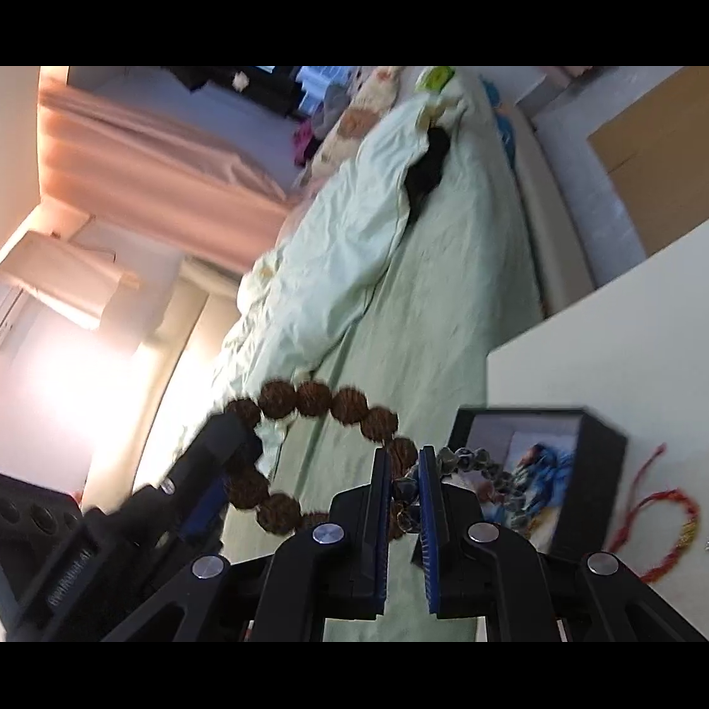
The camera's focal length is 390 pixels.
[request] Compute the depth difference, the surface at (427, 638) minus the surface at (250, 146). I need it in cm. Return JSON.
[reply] {"result_cm": -191.7}
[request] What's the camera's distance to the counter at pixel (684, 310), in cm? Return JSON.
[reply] {"result_cm": 17.9}
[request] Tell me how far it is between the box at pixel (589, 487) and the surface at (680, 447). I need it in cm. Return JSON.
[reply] {"result_cm": 6.2}
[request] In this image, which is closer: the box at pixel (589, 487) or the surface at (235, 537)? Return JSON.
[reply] {"result": "box at pixel (589, 487)"}
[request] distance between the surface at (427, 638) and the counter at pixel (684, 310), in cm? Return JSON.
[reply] {"result_cm": 32.1}
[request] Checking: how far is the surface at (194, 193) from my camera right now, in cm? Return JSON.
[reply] {"result_cm": 195.2}
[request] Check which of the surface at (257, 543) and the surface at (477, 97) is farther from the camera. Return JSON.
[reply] {"result": "surface at (477, 97)"}
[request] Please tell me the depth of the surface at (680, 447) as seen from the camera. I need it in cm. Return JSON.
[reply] {"result_cm": 15.4}
